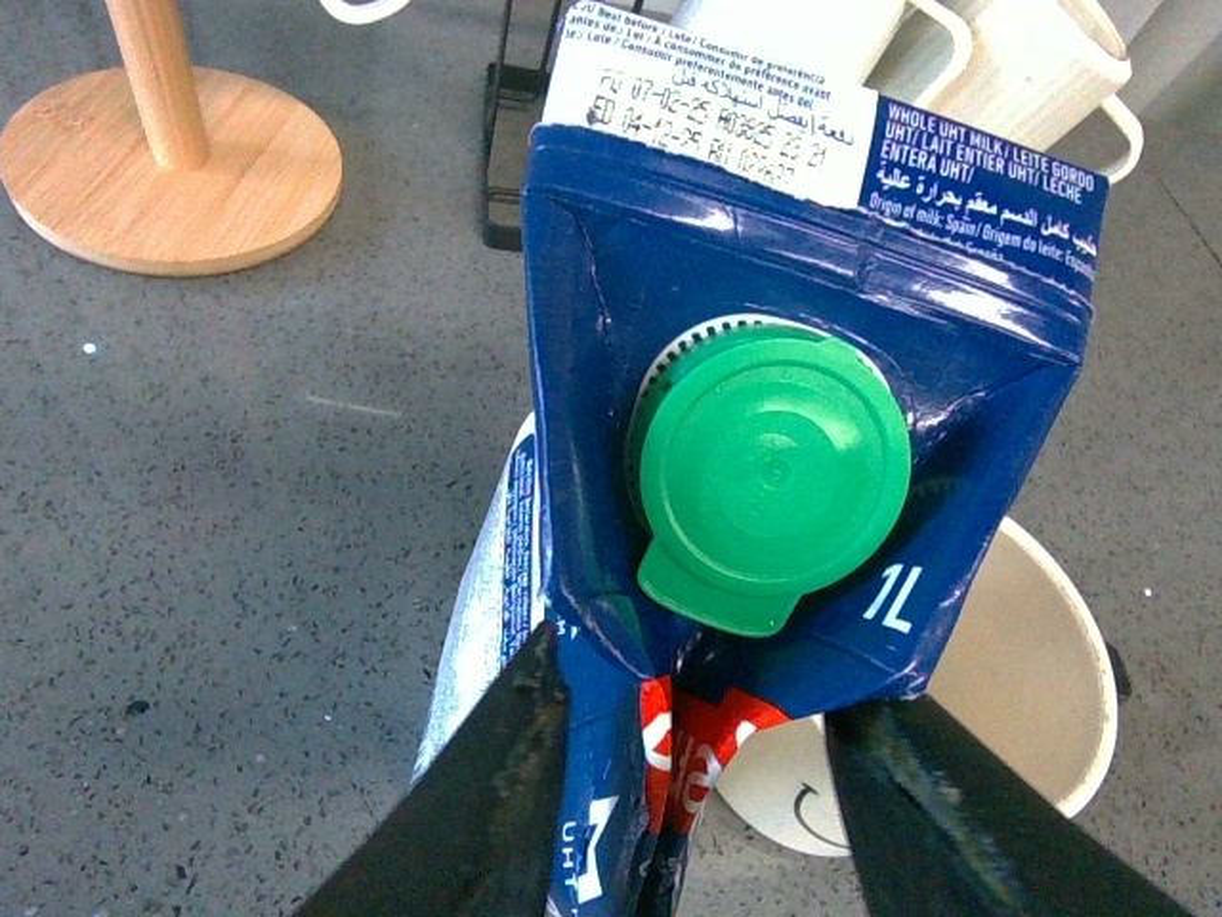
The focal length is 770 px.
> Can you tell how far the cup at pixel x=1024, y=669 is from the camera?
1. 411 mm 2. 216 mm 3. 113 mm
2. 216 mm
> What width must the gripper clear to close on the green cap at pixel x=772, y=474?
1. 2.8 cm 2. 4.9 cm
1. 2.8 cm
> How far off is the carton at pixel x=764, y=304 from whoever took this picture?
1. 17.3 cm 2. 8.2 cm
2. 8.2 cm
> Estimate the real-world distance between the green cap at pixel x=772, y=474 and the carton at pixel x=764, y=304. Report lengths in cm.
1.8 cm
